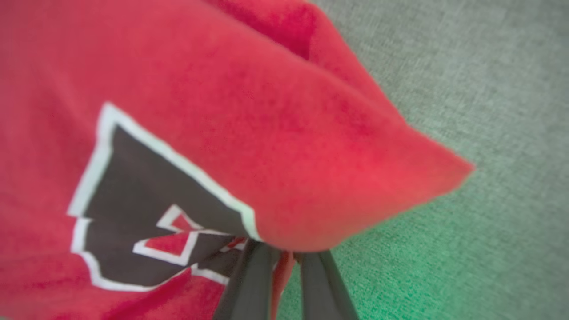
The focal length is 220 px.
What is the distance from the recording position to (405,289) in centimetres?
7.4

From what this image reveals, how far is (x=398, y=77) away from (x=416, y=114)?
0.50 inches

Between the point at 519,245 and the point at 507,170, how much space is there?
26mm

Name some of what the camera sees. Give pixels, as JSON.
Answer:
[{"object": "garment", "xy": [222, 110]}]

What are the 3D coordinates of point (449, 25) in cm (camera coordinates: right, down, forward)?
(5.1, -4.1, 6.4)

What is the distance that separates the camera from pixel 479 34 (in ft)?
0.209

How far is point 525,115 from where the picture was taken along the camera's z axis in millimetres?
64

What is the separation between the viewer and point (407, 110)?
0.220 ft

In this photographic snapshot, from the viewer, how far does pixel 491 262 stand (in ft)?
0.226

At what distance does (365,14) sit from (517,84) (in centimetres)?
5.2

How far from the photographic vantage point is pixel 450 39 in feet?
0.211

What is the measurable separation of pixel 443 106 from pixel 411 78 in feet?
0.043

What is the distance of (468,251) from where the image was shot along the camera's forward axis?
0.069 meters

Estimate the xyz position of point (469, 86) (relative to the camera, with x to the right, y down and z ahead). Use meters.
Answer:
(0.057, -0.022, 0.065)

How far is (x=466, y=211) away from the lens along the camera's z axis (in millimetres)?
68
